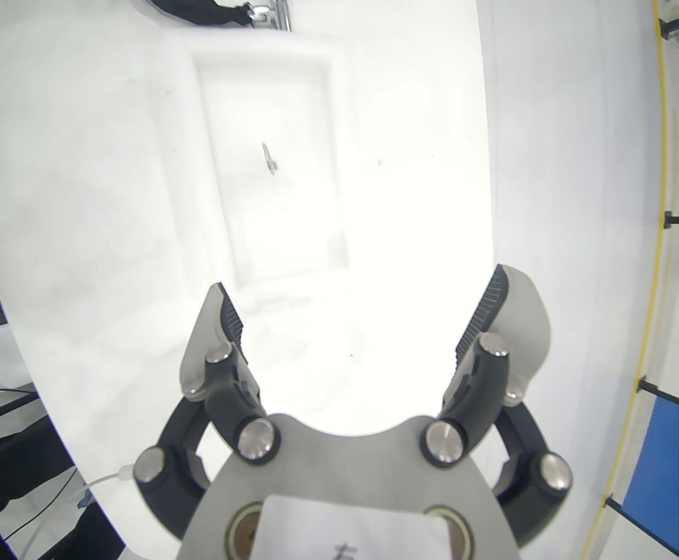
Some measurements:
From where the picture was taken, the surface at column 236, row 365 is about 3.3 inches away.
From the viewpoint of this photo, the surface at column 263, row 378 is 12.2 inches away.
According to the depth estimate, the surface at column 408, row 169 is 13.0 inches from the camera.
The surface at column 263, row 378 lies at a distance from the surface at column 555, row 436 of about 93.5 inches.
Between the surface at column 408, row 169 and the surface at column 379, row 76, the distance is 4.5 inches.
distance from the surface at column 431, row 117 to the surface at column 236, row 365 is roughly 14.5 inches
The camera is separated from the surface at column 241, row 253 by 10.7 inches.
